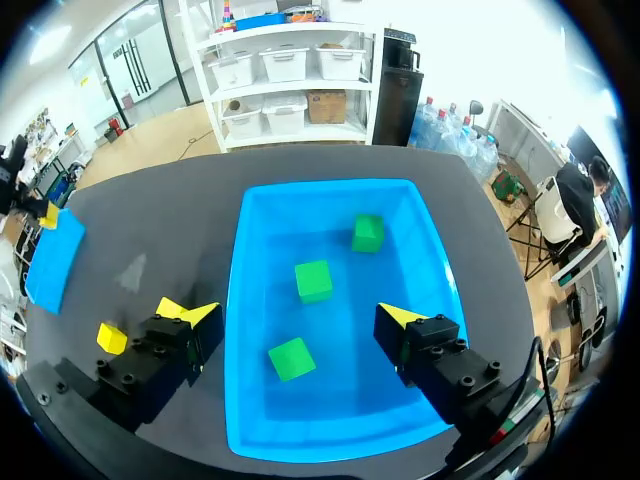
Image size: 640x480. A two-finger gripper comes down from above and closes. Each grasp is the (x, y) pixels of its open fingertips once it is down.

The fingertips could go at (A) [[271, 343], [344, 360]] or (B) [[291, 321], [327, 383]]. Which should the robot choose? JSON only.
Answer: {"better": "B", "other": "blocked"}

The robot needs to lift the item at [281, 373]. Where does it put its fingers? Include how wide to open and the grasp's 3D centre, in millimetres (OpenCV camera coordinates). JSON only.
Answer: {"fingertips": [[297, 331], [306, 384]], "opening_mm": 52, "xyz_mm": [-5, 112, 166]}

